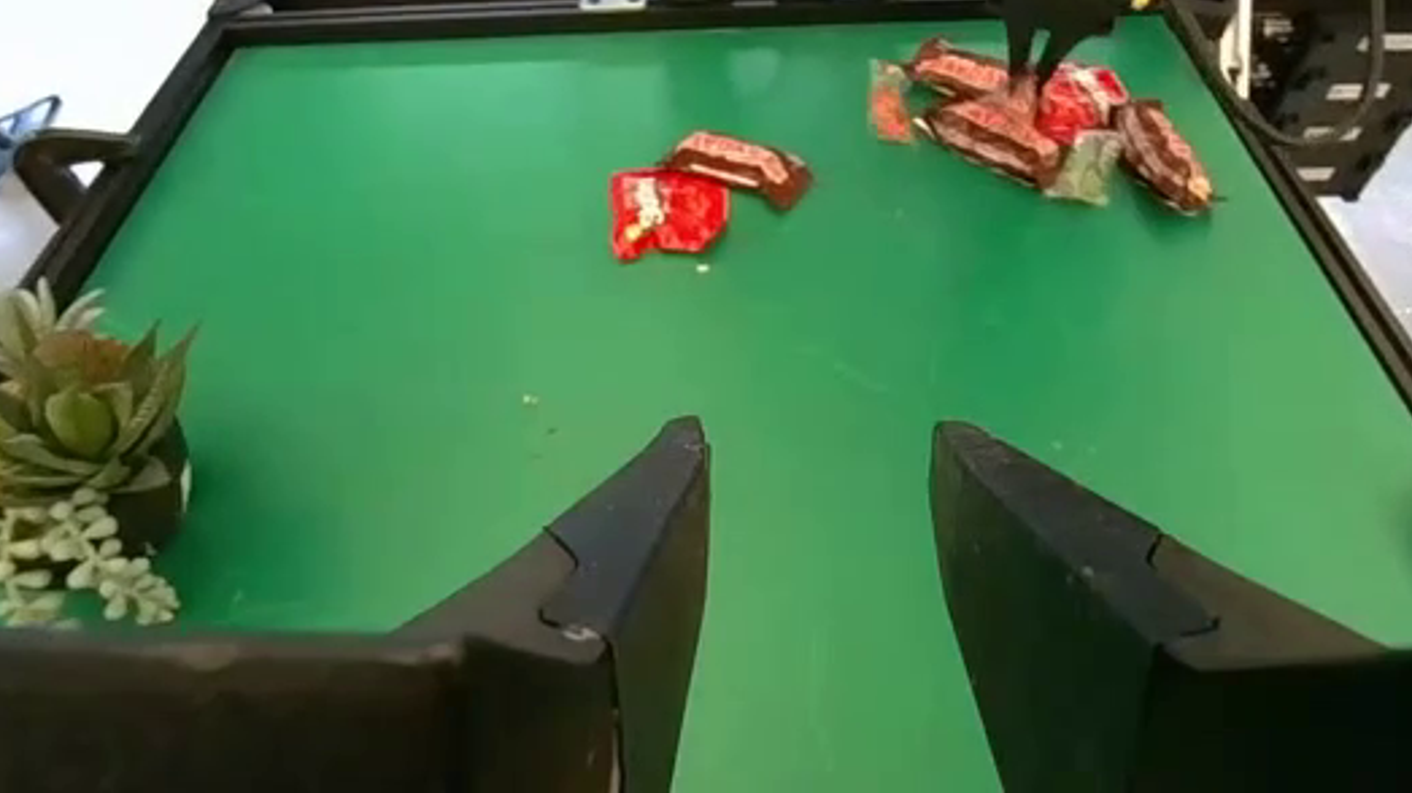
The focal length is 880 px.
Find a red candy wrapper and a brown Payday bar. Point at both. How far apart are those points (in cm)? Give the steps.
Red candy wrapper: pixel (665, 203), depth ~ 51.8 cm
Brown Payday bar: pixel (978, 128), depth ~ 54.8 cm
Offset in the image plane ~ 20.1 cm
Depth offset = 54.8 - 51.8 = 3.0 cm
Straight-line distance = sqrt(offset in the image plane**2 + depth offset**2) = sqrt(20.1**2 + 3.0**2) = 20.3 cm
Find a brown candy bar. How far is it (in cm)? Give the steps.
Position in the image: (749, 168)
Opposite edges: (680, 142), (807, 190)
Apparent size = sqrt((807 - 680)**2 + (190 - 142)**2) = 136 px
Actual size ~ 8.3 cm
Depth = focal length * actual size / apparent size = 880 * 8.3 / 136 = 53.7 cm
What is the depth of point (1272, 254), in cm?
48.8
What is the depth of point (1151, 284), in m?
0.48
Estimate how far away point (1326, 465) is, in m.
0.40
